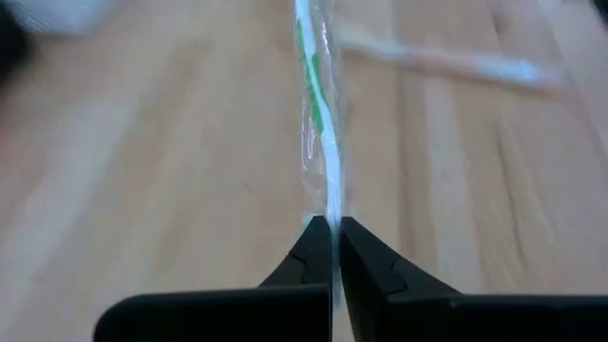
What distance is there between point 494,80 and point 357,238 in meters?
0.234

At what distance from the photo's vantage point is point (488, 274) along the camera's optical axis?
17.3cm

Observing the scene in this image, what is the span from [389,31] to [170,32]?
0.230 m

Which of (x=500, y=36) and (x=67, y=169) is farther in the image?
(x=500, y=36)

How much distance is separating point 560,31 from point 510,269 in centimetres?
23.3

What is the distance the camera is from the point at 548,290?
0.165 m

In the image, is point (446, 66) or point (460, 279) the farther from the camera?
point (446, 66)

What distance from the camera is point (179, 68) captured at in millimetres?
296

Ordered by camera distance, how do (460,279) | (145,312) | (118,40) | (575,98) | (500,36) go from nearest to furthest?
(145,312) → (460,279) → (575,98) → (500,36) → (118,40)

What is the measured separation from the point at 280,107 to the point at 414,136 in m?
0.109

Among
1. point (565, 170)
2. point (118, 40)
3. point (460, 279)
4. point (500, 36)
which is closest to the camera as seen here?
point (460, 279)

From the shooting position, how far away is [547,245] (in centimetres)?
17.7

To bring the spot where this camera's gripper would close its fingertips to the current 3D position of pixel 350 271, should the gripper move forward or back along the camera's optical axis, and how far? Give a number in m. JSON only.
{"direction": "back", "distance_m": 0.025}

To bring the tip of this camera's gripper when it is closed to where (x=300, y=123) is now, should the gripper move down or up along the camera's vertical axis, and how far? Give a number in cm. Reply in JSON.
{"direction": "up", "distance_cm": 6.0}

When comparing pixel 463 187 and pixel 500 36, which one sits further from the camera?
pixel 500 36

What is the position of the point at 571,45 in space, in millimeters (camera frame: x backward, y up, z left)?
(-261, 111, -227)

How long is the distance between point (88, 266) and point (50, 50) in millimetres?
276

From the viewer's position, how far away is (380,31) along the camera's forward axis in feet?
0.969

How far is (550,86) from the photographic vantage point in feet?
0.784

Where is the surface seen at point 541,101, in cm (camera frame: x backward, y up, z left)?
(-23.3, 5.6, -18.0)

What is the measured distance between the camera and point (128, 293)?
18.7 cm

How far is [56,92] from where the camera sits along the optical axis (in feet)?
0.972

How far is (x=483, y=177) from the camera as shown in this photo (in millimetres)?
205

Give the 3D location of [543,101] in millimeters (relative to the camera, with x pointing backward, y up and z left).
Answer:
(-232, 56, -181)

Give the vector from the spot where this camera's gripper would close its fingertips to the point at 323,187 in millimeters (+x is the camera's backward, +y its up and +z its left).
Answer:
(-103, 10, -1)

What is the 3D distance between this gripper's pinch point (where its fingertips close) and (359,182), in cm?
10.7

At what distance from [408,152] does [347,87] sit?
0.262 ft
